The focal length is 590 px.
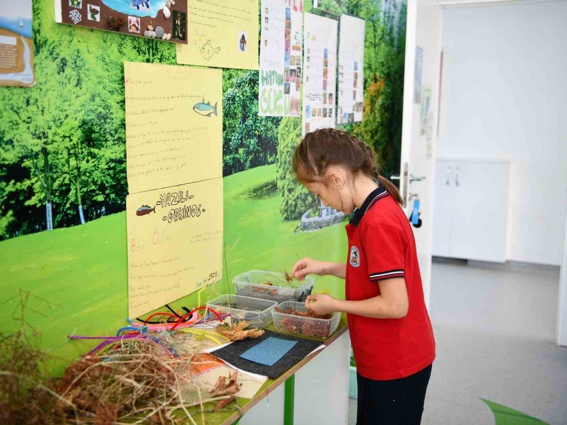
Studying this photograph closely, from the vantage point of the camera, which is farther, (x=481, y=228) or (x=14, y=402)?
(x=481, y=228)

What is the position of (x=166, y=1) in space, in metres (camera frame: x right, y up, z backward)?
(-0.34, 0.61, -1.73)

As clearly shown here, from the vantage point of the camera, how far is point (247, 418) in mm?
2140

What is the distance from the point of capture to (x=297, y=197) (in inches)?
107

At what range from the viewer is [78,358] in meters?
1.59

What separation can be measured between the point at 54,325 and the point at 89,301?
0.12 m

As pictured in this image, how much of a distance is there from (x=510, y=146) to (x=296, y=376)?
14.0 feet

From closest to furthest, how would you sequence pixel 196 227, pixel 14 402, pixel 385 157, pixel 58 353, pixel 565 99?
pixel 14 402 → pixel 58 353 → pixel 196 227 → pixel 385 157 → pixel 565 99

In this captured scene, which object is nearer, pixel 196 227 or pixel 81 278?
pixel 81 278

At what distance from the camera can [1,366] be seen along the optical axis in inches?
46.7

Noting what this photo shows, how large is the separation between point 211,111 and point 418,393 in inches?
44.4

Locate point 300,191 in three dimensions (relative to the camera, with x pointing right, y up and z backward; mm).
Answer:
(80, 96, -2747)

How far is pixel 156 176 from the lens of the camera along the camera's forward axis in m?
1.80

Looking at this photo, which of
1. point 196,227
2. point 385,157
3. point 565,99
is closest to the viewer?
point 196,227

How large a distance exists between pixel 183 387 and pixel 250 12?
4.54ft

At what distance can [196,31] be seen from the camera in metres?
1.90

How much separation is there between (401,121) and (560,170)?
2309 millimetres

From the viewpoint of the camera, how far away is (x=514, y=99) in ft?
18.4

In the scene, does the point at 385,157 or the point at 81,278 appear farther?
the point at 385,157

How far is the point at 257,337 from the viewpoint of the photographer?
184cm

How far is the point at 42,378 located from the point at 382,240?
88 cm

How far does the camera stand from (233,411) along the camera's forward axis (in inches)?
54.7

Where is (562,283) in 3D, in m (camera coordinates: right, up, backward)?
(1.83, -0.46, -3.83)
